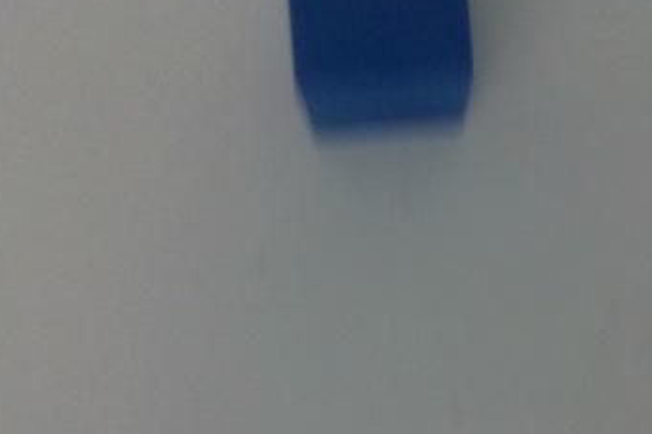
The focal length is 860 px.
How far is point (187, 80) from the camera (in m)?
0.29
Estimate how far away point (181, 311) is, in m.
0.29
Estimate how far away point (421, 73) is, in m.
0.24
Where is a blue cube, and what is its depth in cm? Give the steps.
Pixel: (381, 29)
Edges: (295, 56), (469, 43)
Size in the image = √((469 − 295)² + (56 − 43)²) = 174 px
Physical size ≈ 4.9 cm
Distance = focal length × physical size ÷ size in the image = 860 × 4.9 ÷ 174 = 24.2 cm
